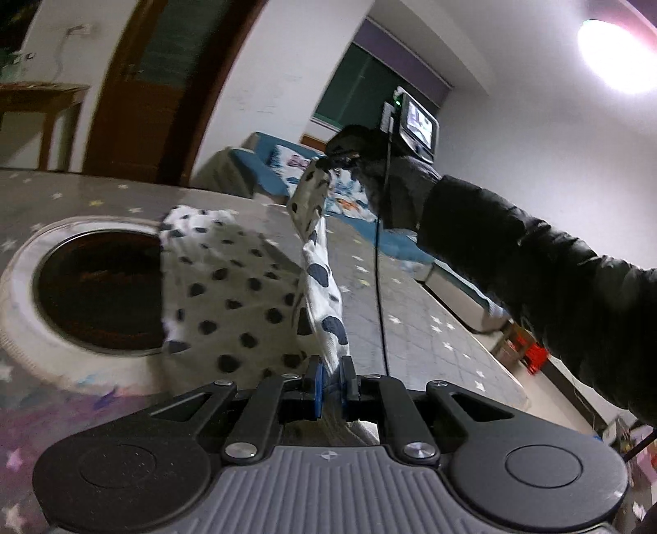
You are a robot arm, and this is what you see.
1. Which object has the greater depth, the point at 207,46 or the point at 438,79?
The point at 438,79
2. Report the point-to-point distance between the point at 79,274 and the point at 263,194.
1.34 m
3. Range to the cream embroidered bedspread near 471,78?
I can't answer that: there isn't a cream embroidered bedspread in the photo.
